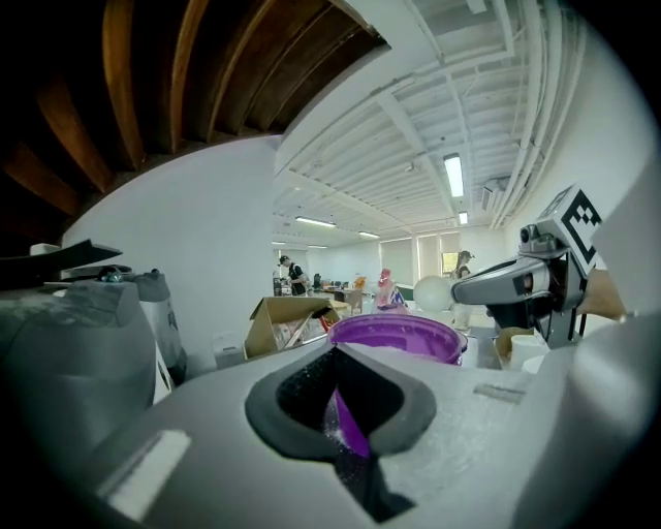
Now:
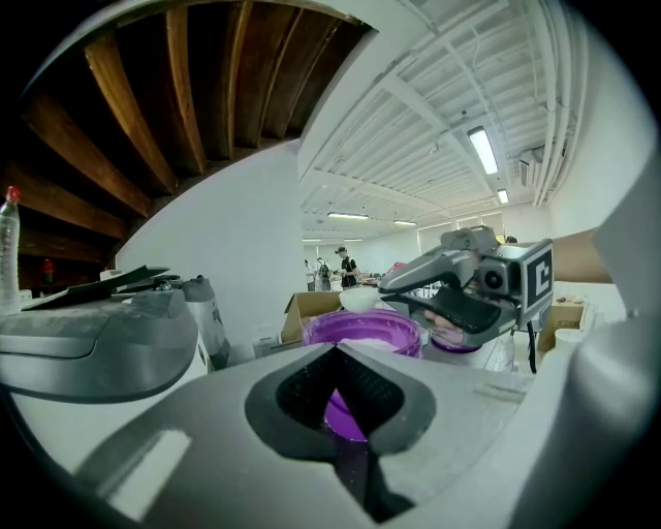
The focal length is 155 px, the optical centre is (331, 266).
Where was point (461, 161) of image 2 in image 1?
[429, 182]
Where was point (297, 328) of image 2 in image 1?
[269, 335]
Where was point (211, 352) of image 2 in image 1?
[168, 364]
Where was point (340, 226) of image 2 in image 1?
[306, 232]
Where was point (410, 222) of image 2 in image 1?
[374, 234]
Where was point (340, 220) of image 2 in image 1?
[307, 225]
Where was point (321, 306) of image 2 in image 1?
[291, 312]
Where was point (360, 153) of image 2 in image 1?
[338, 161]
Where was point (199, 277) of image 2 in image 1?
[154, 271]
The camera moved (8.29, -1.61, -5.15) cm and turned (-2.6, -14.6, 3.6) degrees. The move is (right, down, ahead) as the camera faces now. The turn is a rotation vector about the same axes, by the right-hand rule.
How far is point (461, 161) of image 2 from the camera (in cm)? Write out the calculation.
Match in image 1: (429, 182)
Lens distortion: too large to triangulate
Depth ≈ 175.8 cm
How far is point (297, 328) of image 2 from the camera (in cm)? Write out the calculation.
Match in image 1: (269, 335)
Lens distortion: too large to triangulate
Depth ≈ 78.1 cm
